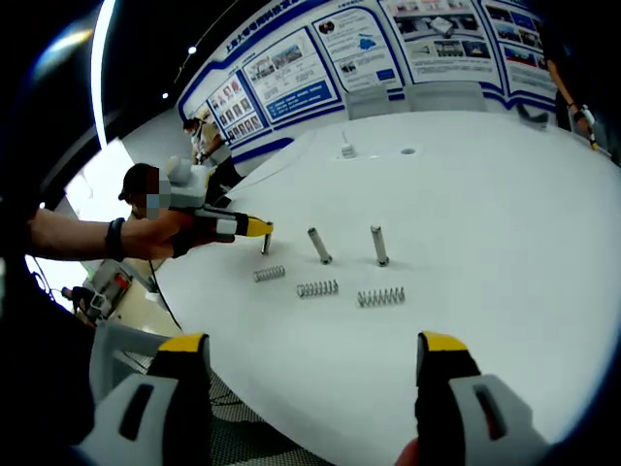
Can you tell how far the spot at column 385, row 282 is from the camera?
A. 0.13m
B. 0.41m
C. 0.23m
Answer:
C
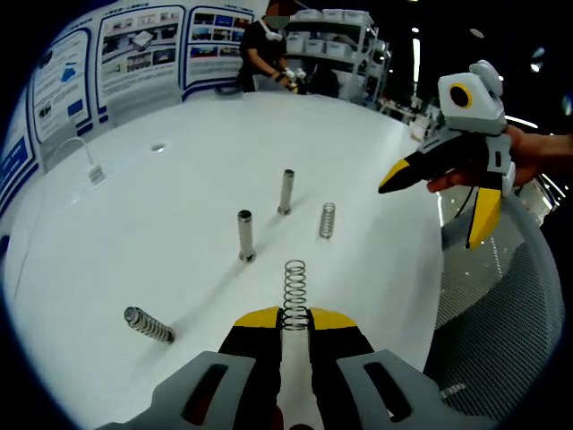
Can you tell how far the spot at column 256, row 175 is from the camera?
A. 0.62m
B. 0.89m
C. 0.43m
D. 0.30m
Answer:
D
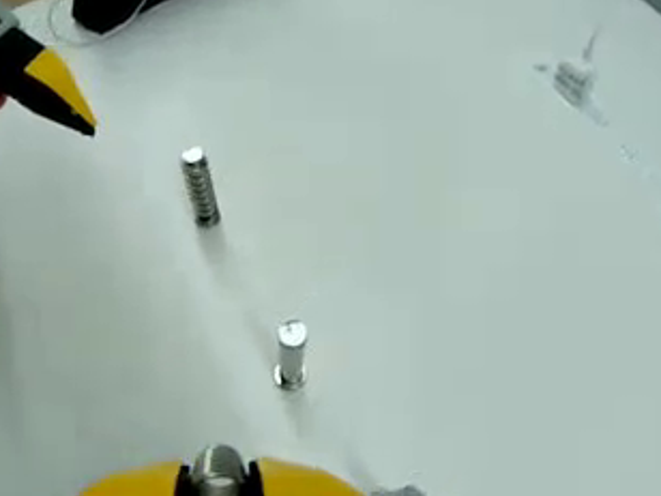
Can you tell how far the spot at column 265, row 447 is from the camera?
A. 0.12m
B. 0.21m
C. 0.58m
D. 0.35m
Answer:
B
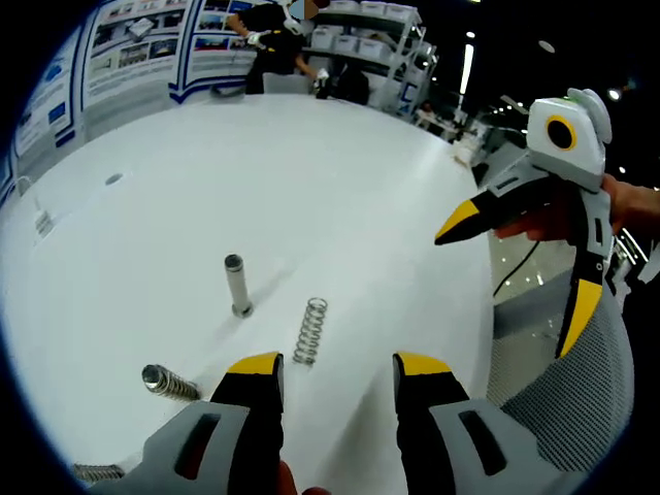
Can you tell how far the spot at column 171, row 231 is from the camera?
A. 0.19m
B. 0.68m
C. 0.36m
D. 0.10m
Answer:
A
